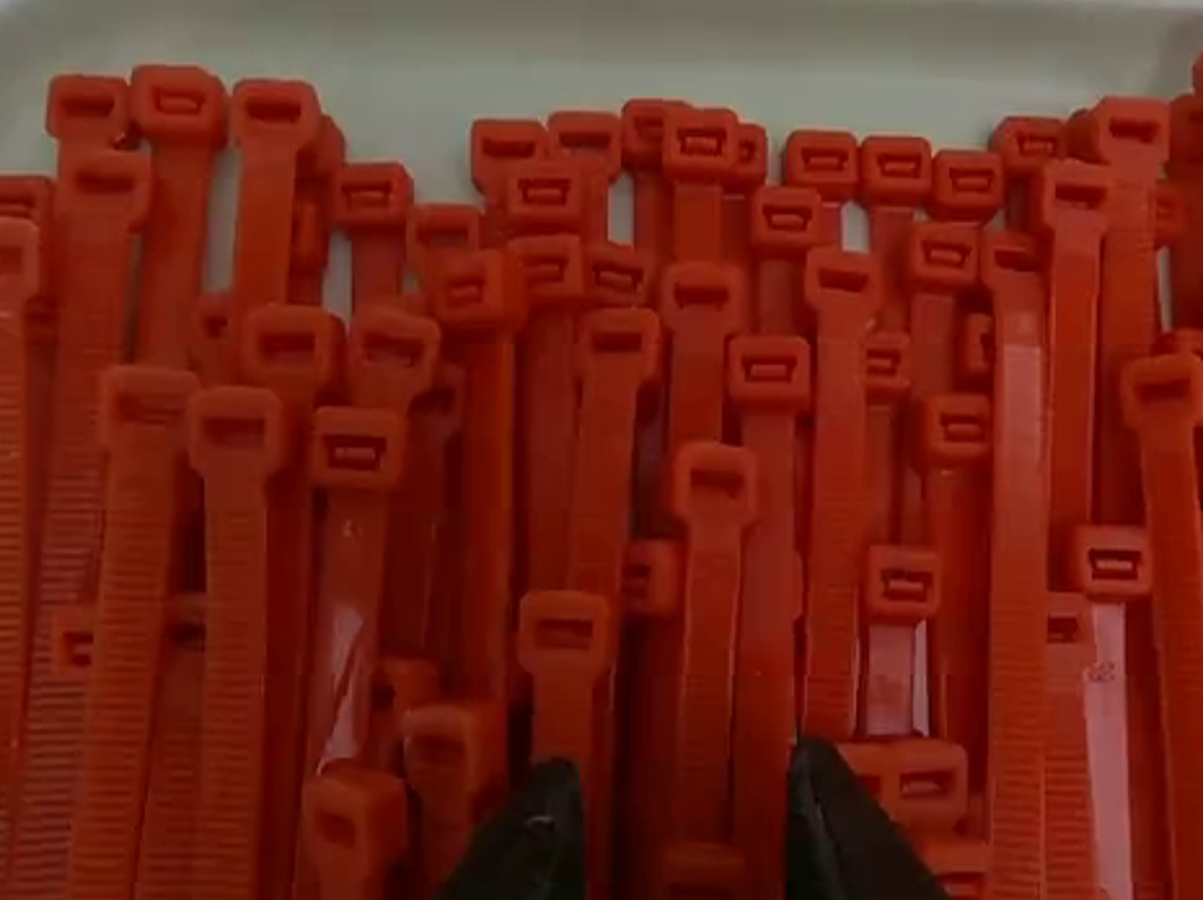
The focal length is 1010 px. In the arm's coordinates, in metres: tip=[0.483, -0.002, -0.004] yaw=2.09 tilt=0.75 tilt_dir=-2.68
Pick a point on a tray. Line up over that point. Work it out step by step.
Tray: pixel (412, 53)
Spot straight below the gripper: (685, 799)
Gap right in the image ~ -0.034 m
Gap up in the image ~ 0.092 m
Image right, in the arm's axes = (cos(yaw), sin(yaw)) = (cos(2.09), sin(2.09)) = (-0.496, 0.868)
Image up, in the arm's axes = (-sin(yaw), cos(yaw)) = (-0.868, -0.496)
Move = gap right * image right + gap up * image up = -0.034 * (-0.496, 0.868) + 0.092 * (-0.868, -0.496) = (-0.063, -0.075) m
New position = tip + move = (0.483, -0.002) + (-0.063, -0.075) = (0.420, -0.077) m
Length of the move = sqrt((-0.063)**2 + (-0.075)**2) = 0.098 m
Lined up before moving (within 0.02 m)? 0.098 >= 0.02, so no
